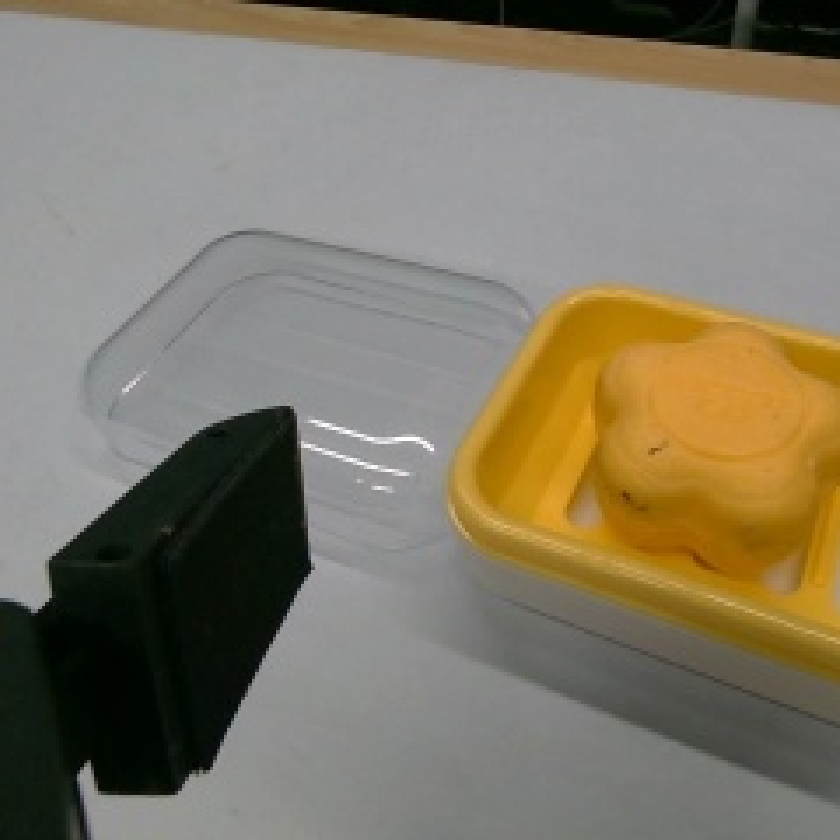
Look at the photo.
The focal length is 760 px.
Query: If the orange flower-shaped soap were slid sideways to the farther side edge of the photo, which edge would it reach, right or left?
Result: Left.
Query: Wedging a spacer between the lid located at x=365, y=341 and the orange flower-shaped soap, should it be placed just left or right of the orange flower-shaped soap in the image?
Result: Left.
